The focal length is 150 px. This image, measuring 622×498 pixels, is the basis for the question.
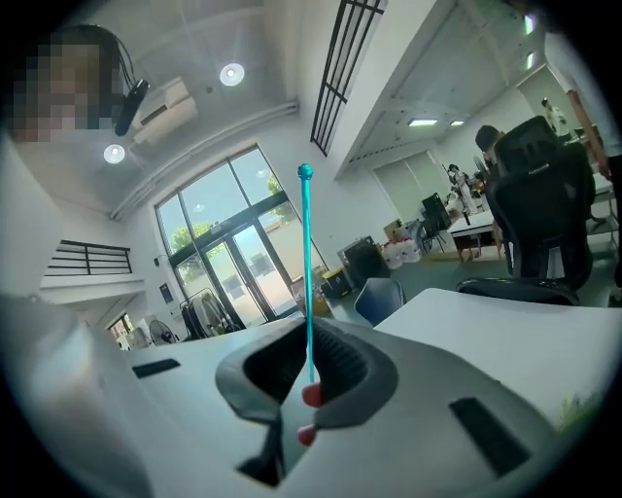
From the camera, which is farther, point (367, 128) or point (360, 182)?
point (360, 182)

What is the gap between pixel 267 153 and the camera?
126.79 inches

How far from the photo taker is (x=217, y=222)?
10.183ft

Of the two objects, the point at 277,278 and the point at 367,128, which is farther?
the point at 277,278

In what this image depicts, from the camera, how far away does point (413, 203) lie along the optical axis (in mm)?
3591

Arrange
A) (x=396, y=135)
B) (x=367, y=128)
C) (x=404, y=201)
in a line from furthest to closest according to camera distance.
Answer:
(x=404, y=201), (x=396, y=135), (x=367, y=128)

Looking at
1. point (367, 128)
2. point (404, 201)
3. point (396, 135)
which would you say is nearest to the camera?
point (367, 128)

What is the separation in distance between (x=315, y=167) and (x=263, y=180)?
51.23 inches

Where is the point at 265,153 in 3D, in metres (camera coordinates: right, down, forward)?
(-1.121, -2.342, 3.218)

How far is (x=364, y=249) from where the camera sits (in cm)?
238.0

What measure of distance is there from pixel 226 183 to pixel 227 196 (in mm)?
391

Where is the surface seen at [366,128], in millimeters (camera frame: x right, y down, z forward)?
(871, -1822, 1818)

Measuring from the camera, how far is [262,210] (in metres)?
3.271

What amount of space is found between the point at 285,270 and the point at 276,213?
4.439ft

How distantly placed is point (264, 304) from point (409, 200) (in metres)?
4.668

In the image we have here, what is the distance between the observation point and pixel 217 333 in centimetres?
241.2

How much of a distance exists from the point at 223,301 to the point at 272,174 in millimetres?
3248

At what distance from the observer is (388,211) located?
132.87 inches

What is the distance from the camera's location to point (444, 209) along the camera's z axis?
3107 mm

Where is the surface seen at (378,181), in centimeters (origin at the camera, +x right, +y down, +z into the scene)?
(177.9, -170.8, 344.3)

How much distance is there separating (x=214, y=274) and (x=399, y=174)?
561.1 cm

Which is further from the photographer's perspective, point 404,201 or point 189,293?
point 404,201

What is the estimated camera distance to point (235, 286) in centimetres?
304.8
